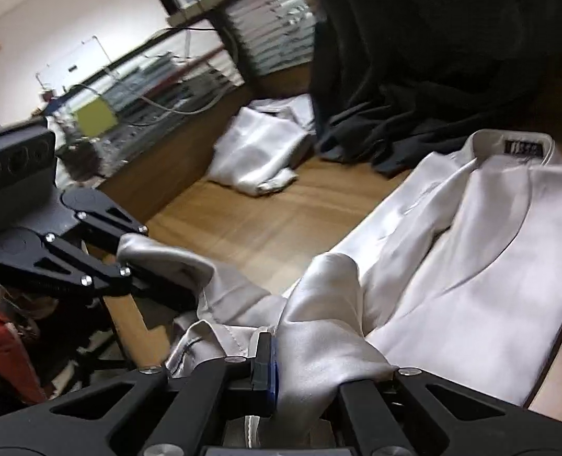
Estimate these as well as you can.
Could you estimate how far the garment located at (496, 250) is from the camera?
About 303 millimetres
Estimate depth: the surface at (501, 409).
About 62 millimetres
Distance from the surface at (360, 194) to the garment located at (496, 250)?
About 211 millimetres
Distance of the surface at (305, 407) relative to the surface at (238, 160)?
About 658 millimetres
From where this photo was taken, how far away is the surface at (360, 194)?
About 485 millimetres
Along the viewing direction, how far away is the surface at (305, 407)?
About 83 millimetres
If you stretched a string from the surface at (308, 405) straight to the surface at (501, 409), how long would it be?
About 43 millimetres
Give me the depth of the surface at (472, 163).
About 387 millimetres
